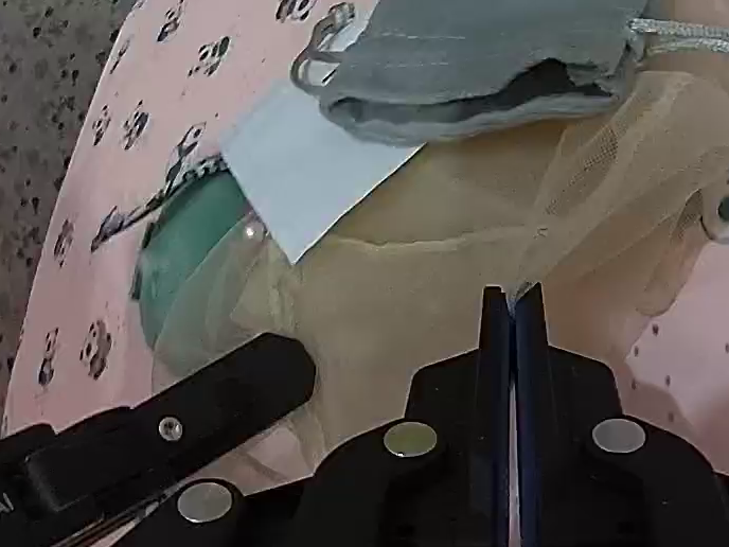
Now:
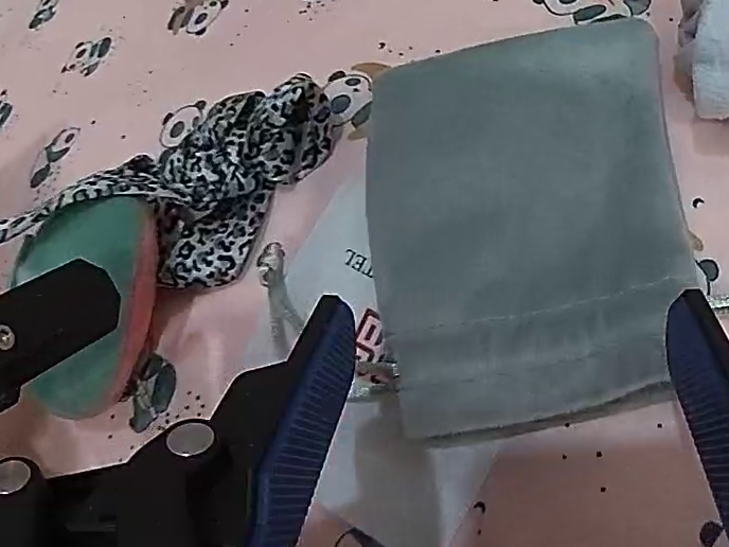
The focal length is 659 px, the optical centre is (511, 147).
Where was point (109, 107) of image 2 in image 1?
[230, 99]
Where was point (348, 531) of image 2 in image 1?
hidden
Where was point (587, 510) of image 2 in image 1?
hidden
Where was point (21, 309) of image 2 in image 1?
on the gripper
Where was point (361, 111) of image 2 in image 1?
hidden
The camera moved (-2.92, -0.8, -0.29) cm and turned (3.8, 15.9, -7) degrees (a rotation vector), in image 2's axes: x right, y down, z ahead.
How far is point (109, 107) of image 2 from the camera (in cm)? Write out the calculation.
Match in image 1: (230, 99)
Lens distortion: too large to triangulate
Depth by eye ≈ 24.1 cm
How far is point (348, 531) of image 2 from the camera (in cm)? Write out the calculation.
Match in image 1: hidden, so can't triangulate
Depth by eye ≈ 13.2 cm
